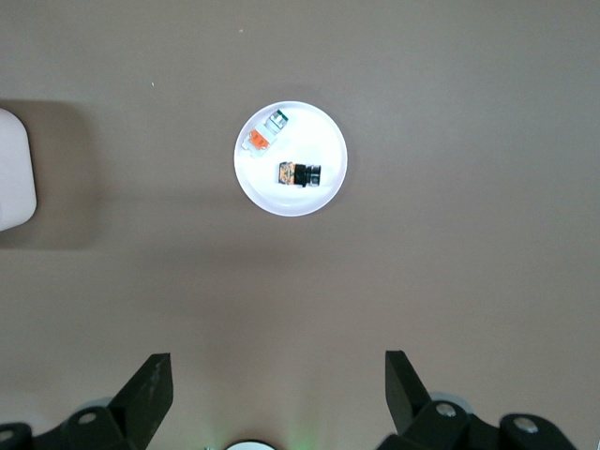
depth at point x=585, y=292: 63.3 cm.
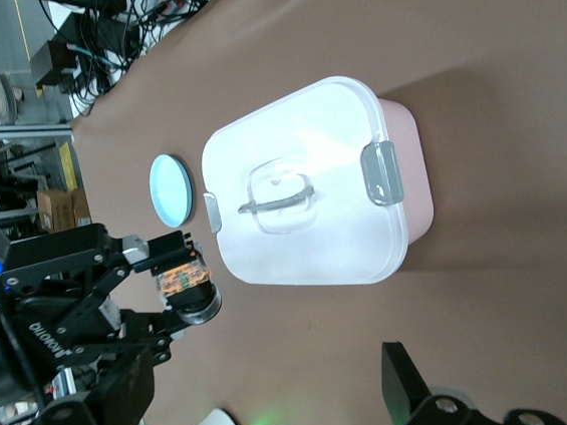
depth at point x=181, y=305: 34.6 cm.
